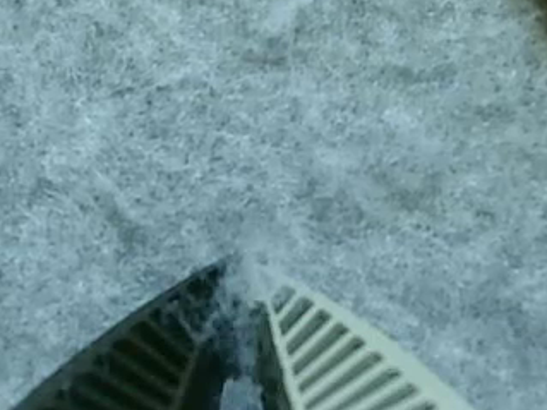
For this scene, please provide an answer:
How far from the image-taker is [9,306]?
0.148m

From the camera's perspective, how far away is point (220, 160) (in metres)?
0.140

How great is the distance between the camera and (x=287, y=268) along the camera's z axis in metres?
0.137

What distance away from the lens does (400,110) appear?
135 mm

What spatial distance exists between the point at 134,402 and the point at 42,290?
54 mm

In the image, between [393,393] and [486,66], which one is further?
[486,66]

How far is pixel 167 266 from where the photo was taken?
142 millimetres

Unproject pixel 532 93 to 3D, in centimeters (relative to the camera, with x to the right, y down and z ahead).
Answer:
(4.4, -1.9, 13.1)

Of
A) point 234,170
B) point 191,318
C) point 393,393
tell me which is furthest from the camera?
point 234,170

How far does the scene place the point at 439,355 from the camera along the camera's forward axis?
0.432 ft

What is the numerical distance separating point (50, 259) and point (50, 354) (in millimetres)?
17

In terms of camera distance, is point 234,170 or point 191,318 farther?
point 234,170

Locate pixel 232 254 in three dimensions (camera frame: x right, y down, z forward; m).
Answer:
(-0.007, 0.009, 0.139)

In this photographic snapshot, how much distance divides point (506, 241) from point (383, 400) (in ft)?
0.156

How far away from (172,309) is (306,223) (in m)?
0.031

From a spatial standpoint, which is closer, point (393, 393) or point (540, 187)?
point (393, 393)

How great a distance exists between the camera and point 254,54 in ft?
0.459

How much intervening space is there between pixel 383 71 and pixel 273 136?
2.3cm

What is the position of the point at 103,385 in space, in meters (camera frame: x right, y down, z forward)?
(-0.022, 0.023, 0.101)

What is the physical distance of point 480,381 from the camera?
13.0cm

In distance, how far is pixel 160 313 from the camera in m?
0.118

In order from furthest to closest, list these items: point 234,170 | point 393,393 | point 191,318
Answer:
point 234,170
point 191,318
point 393,393

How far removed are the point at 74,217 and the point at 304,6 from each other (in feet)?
0.190
